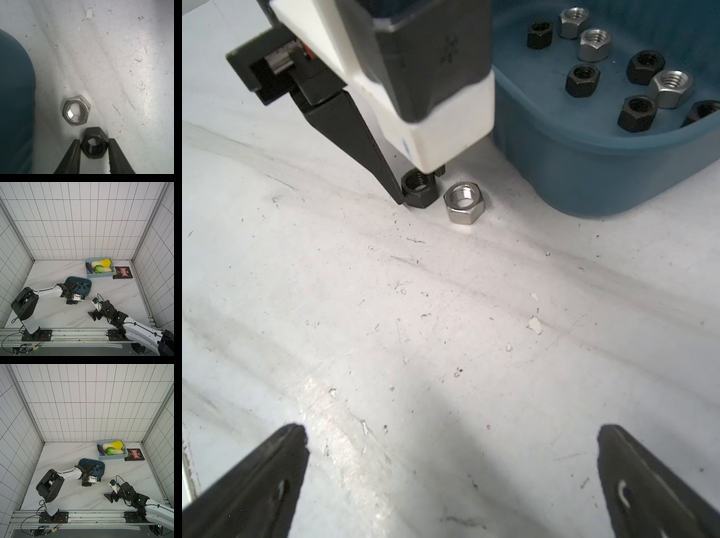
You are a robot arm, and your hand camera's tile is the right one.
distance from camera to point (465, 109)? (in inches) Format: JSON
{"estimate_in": 3.9}
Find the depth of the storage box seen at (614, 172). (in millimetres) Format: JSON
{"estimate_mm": 142}
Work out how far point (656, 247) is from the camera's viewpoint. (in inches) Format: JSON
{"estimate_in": 6.8}
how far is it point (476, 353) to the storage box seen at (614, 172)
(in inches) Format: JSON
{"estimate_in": 4.3}
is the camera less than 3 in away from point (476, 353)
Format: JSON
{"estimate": false}
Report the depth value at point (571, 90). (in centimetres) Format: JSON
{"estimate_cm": 23.2}
